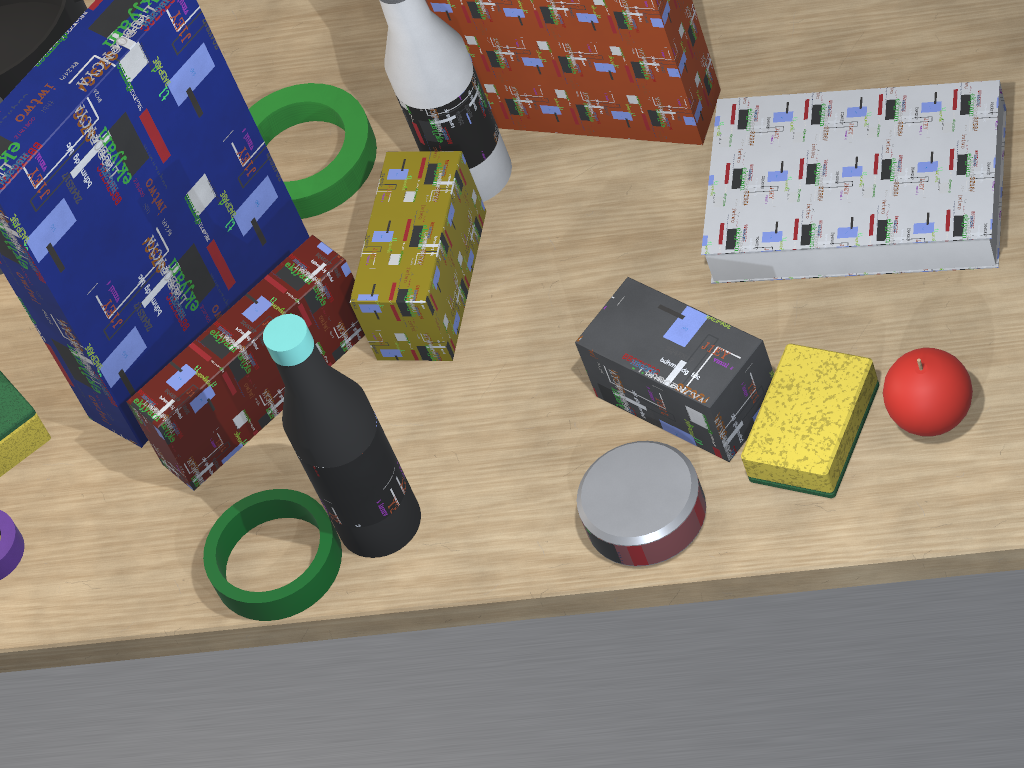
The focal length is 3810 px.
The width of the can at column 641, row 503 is 0.08 m.
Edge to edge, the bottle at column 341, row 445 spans 0.06 m.
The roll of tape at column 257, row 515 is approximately 0.09 m in width.
